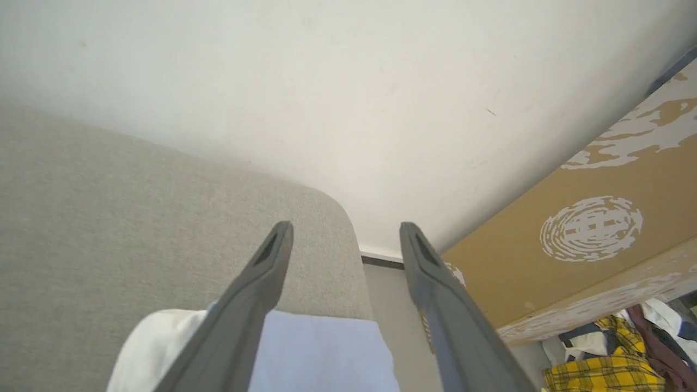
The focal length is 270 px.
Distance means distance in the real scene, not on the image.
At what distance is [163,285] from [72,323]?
0.067 m

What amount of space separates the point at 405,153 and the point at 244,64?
32.7 cm

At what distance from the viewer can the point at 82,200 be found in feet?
0.873

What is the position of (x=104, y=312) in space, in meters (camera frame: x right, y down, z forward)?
(-0.197, 0.077, 0.210)

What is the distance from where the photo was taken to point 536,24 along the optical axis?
40.5 centimetres

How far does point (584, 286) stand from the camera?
1.520ft

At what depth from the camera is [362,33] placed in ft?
1.281

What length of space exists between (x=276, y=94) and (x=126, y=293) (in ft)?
1.138

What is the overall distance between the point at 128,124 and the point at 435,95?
528 millimetres

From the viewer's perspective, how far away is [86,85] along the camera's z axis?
15.46 inches

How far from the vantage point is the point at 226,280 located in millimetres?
282

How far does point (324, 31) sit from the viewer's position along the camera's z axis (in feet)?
1.257

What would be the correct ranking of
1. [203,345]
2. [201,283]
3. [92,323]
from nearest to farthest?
[203,345], [92,323], [201,283]

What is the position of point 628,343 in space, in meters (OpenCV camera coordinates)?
(0.785, 0.357, 0.716)

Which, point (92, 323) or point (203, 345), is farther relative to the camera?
point (92, 323)

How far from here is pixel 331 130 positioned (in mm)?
495

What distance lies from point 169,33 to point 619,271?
2.551 ft

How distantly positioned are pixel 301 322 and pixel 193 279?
0.390 ft

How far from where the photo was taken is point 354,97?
1.498 ft

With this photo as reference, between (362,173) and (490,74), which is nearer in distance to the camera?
(490,74)

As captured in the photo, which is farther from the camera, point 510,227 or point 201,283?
point 510,227

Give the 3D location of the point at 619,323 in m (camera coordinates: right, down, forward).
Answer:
(0.797, 0.315, 0.758)

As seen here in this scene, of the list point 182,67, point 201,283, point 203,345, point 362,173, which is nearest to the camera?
point 203,345
